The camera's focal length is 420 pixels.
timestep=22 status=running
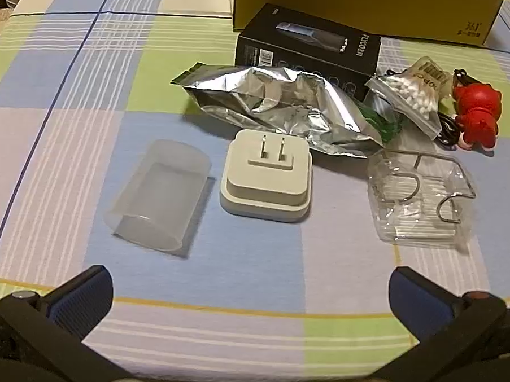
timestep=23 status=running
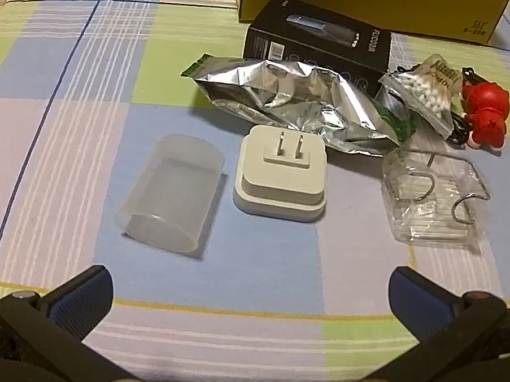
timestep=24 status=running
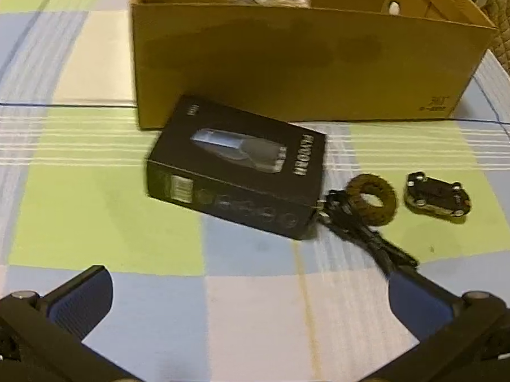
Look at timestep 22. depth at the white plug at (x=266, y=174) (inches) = 11.4
